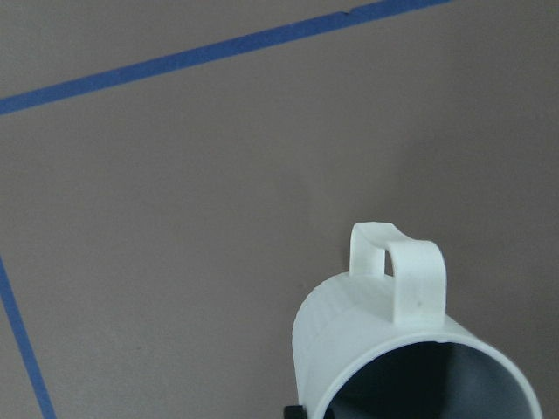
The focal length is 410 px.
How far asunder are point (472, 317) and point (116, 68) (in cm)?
27.9

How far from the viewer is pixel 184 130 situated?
0.258 m

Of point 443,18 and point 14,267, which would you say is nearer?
point 443,18

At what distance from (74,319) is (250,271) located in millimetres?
130

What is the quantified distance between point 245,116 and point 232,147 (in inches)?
0.84

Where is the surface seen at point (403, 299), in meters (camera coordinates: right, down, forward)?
(0.046, 0.033, 0.153)

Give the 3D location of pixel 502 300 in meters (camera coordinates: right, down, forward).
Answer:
(0.145, 0.058, 0.263)

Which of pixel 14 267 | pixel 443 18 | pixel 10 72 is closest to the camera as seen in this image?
pixel 443 18

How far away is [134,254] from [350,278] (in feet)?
0.486

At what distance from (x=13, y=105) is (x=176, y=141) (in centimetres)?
11.0

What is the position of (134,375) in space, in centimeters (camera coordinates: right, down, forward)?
(-10.4, 11.7, 29.1)

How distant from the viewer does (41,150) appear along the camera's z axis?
10.48 inches

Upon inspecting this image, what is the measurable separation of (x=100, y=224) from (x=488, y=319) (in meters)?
0.265

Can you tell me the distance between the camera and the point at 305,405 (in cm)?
15.7

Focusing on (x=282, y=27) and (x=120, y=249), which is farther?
(x=120, y=249)

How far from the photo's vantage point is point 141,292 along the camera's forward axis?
0.279 metres

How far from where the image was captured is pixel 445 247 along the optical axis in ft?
0.853

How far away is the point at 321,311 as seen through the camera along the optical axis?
186mm

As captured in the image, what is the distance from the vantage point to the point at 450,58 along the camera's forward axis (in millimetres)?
241

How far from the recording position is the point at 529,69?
23.9 centimetres

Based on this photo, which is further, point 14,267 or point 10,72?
point 14,267

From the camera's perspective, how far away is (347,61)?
245 mm

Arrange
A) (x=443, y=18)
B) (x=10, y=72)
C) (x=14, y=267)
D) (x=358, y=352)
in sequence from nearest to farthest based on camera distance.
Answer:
(x=358, y=352) < (x=443, y=18) < (x=10, y=72) < (x=14, y=267)
